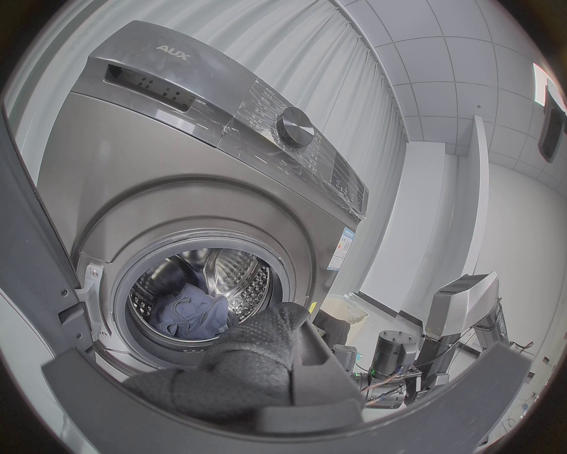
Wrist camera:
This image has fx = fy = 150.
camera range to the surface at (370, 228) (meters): 1.829
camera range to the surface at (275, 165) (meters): 0.200
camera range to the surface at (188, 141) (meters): 0.135
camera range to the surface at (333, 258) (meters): 0.355
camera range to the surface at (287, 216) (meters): 0.249
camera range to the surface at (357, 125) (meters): 1.158
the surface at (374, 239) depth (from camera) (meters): 2.014
